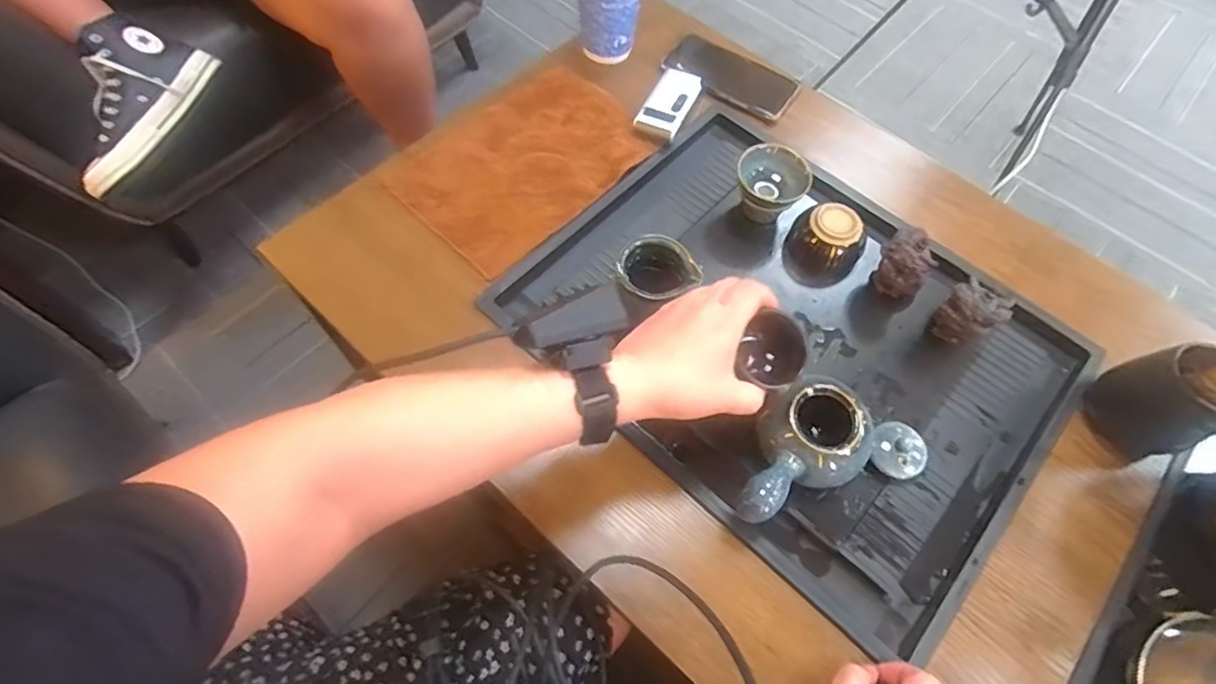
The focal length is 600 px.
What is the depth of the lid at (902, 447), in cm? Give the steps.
Edges: (899, 421), (899, 480)
Physical size: about 5.1 cm
Apparent size = 480 - 421 = 59 px
Depth = focal length * physical size / apparent size = 600 * 5.1 / 59 = 51.9 cm
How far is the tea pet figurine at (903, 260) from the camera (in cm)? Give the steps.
Edges: (926, 232), (880, 298)
Physical size: about 7.8 cm
Apparent size = sqrt((926 - 880)^2 + (298 - 232)^2) = 80 px
Depth = focal length * physical size / apparent size = 600 * 7.8 / 80 = 58.5 cm
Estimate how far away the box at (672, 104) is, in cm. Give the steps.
Edges: (688, 72), (649, 134)
Physical size: about 8.3 cm
Apparent size = sqrt((688 - 649)^2 + (134 - 72)^2) = 73 px
Depth = focal length * physical size / apparent size = 600 * 8.3 / 73 = 68.2 cm
